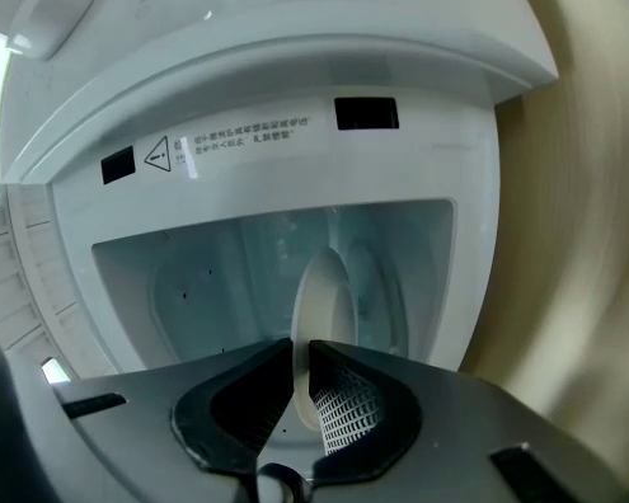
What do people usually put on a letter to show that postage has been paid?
A postage stamp
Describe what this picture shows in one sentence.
A gripper with black-edged jaws holds a pale, thin, rounded object in front of the open cavity of a white appliance that has a printed warning above it.
In this image, which is closer: pixel x=435, y=314 or pixel x=167, y=165?
That's pixel x=167, y=165.
What distance is pixel x=465, y=300 from the camera at (metres)?
It's 0.082 m away.
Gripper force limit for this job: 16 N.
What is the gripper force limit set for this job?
16 N
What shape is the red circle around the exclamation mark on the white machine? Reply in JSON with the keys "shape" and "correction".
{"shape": "triangle", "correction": "The exclamation mark is inside a dark-outlined triangle, not a red circle."}
Checking: how far is the printed label seen at x=234, y=140 from my camera right now (metres)?
Estimated at 0.056 m.
